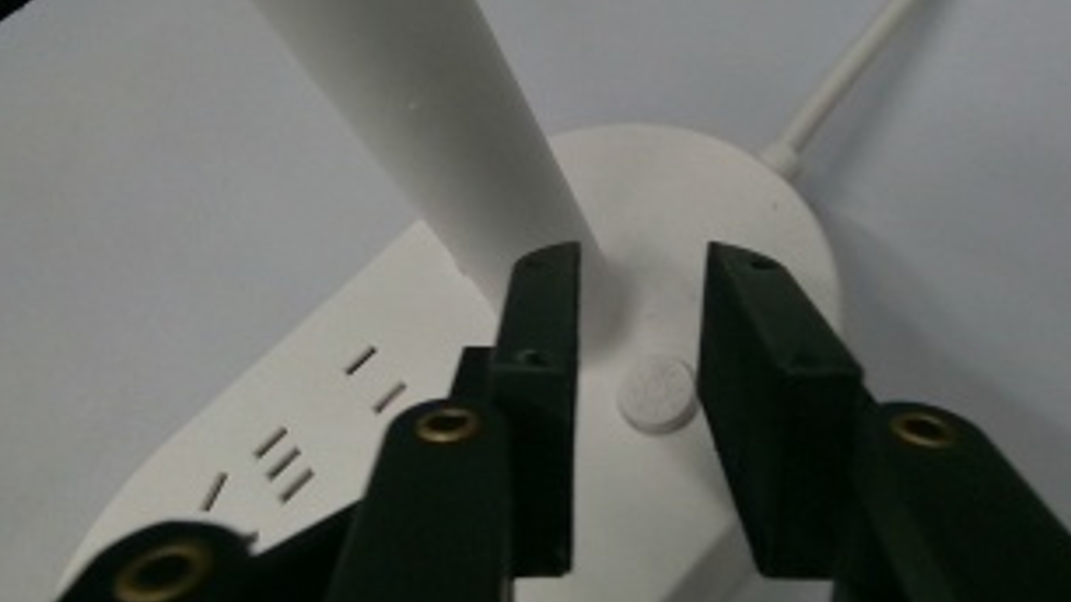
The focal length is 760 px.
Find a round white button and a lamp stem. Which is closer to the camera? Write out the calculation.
Round white button: pixel (656, 393), depth: about 13.4 cm
Lamp stem: pixel (351, 22), depth: about 8.2 cm
Compare the depths: 8.2 < 13.4
Closer: lamp stem
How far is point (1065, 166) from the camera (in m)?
0.167
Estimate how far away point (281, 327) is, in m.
0.215
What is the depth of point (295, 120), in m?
0.267
